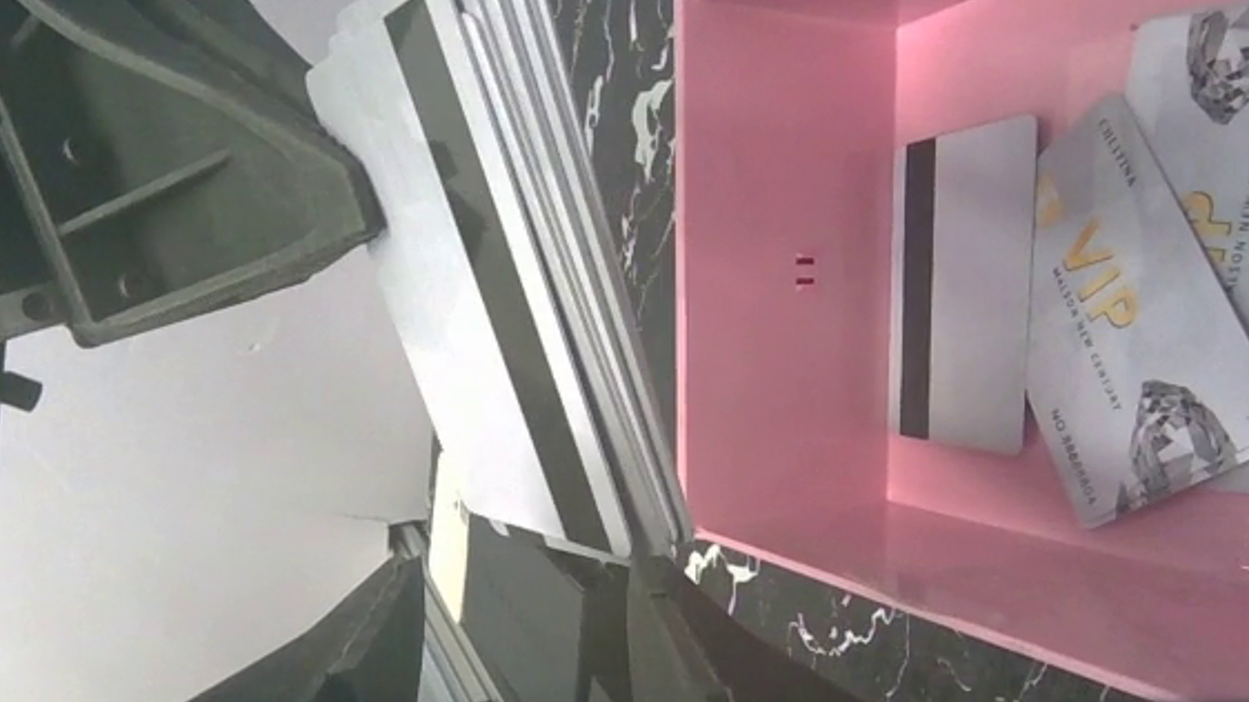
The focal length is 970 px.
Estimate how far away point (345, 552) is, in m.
0.832
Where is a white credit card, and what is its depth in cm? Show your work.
Location: (1161, 412)
Edge pixels: (1038, 174), (1193, 484)
Span in pixels = sqrt((1193 - 1038)**2 + (484 - 174)**2) = 347 px
True span ~ 8.2 cm
Depth = focal length * true span / span in pixels = 970 * 8.2 / 347 = 22.9 cm
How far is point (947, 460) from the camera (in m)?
0.277
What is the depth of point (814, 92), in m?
0.270
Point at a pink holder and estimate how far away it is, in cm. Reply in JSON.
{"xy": [918, 23], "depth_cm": 27.2}
